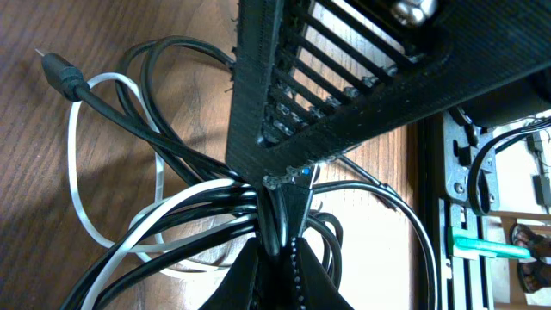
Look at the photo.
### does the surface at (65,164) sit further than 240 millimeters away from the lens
No

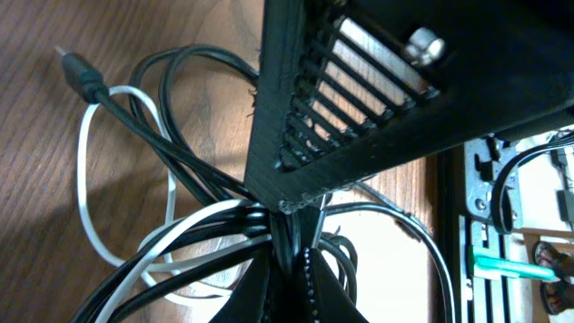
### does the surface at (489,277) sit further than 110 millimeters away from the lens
Yes

